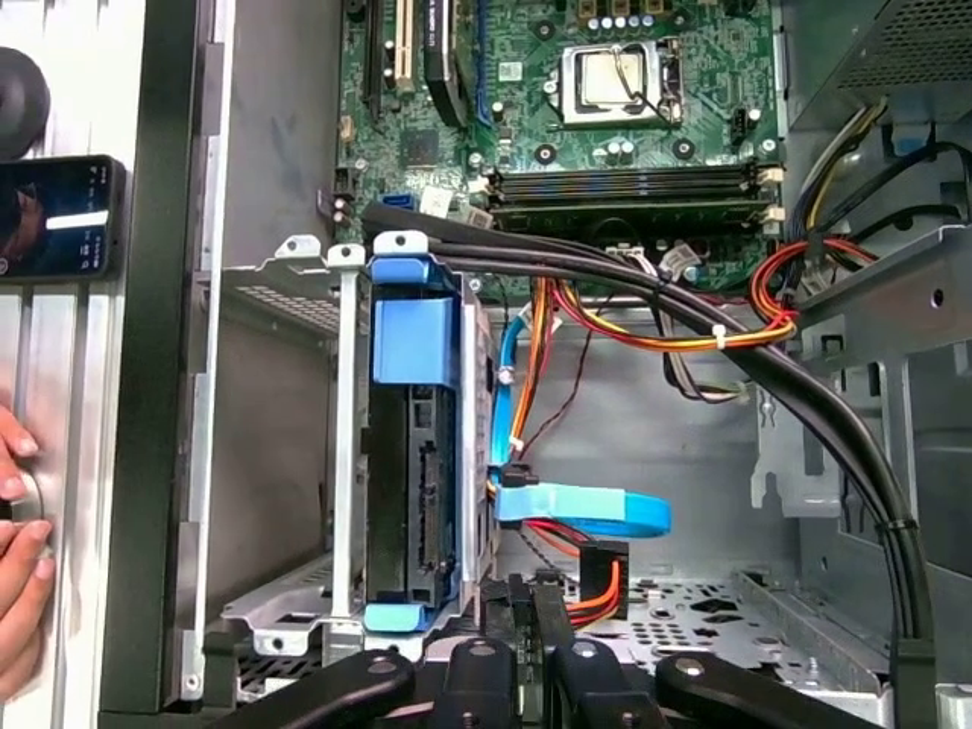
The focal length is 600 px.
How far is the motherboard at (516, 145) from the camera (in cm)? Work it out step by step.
Actual size ≈ 24.3 cm
Edge pixels: (339, 145), (779, 145)
Size in pixels = 779 − 339 = 440 px
Depth = focal length × actual size ÷ size in pixels = 600 × 24.3 ÷ 440 = 33.1 cm
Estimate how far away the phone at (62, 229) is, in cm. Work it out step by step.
Actual size ≈ 7.8 cm
Edge pixels: (62, 158), (62, 280)
Size in pixels = 280 − 158 = 122 px
Depth = focal length × actual size ÷ size in pixels = 600 × 7.8 ÷ 122 = 38.4 cm
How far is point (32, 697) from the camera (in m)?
0.354
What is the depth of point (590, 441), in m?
0.330
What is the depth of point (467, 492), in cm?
18.9
